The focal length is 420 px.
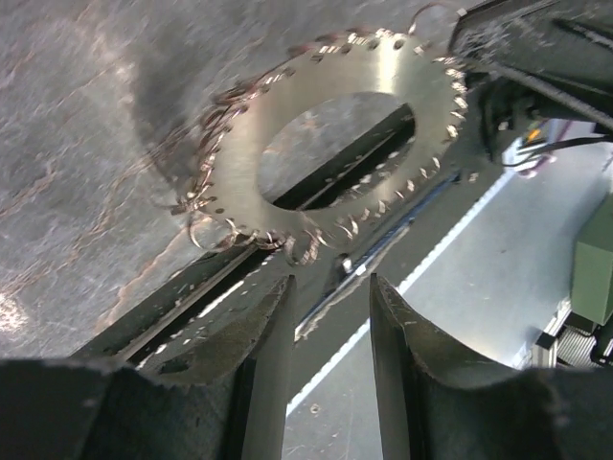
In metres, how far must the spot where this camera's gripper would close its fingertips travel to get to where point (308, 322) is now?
0.15

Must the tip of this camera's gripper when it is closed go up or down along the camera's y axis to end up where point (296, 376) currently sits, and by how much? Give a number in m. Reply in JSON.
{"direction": "down", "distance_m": 0.088}

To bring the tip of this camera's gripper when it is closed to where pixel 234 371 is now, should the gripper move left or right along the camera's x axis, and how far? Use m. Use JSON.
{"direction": "left", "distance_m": 0.021}

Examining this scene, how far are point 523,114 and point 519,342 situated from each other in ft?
1.28

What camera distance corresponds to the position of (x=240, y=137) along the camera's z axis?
0.17 metres

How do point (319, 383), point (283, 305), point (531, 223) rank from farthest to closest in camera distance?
1. point (531, 223)
2. point (319, 383)
3. point (283, 305)

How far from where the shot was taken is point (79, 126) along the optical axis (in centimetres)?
17.7

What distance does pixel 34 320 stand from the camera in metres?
0.19

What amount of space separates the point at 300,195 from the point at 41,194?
0.448ft

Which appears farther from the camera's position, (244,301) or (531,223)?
(531,223)

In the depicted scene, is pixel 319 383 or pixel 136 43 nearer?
pixel 136 43

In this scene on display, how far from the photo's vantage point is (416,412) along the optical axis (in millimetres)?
60

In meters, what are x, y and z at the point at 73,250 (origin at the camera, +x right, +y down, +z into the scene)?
(-0.103, 0.009, 0.190)

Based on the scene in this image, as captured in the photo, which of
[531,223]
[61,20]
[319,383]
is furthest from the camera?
[531,223]

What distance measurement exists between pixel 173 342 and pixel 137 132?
0.378ft

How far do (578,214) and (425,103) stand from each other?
1.908ft

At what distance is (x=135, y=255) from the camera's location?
0.21 meters

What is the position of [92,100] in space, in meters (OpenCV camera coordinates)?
(-0.088, -0.054, 0.177)

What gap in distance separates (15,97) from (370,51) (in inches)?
5.30

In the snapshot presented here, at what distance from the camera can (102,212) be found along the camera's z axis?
19.3 centimetres

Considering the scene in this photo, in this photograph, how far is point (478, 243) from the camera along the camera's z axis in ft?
1.42

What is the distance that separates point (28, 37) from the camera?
0.16 m

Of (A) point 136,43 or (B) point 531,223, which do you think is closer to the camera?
(A) point 136,43

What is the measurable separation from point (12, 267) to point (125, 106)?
0.08 meters

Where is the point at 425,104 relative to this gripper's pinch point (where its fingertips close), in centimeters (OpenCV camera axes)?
(4.7, -7.8, 4.1)

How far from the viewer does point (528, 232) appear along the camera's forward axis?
51.6cm

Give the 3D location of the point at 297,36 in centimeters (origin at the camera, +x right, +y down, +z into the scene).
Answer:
(-0.5, -10.6, 22.8)
